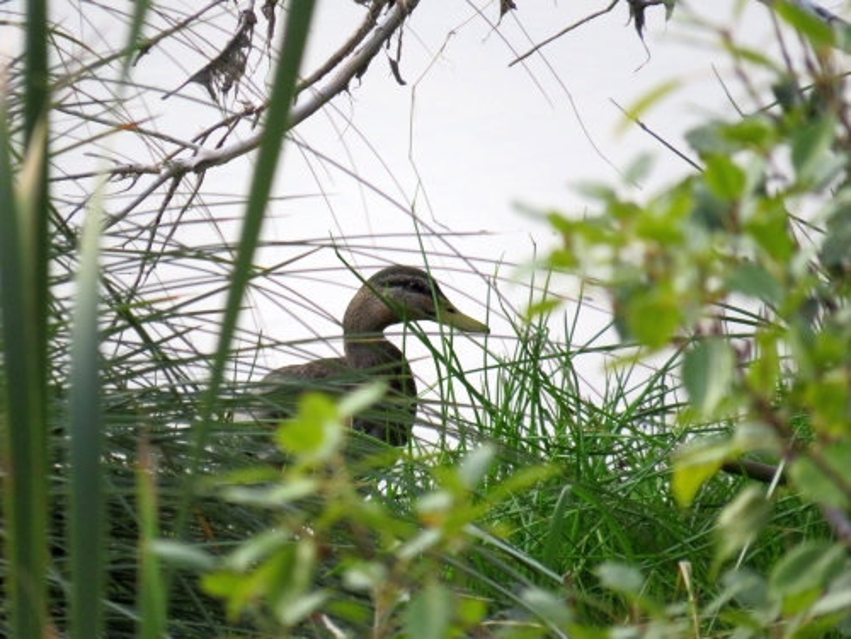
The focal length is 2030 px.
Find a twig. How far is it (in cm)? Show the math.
Pixel: (656, 137)
Edges: (610, 99), (702, 171)
Size in pixels = √((702 - 610)² + (171 - 99)²) = 117 px
Physical size ≈ 8.7 cm
Depth = focal length × physical size / size in pixels = 2030 × 8.7 / 117 = 150.9 cm
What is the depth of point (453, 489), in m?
0.839
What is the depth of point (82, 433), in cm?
85.2
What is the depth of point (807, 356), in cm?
82.1
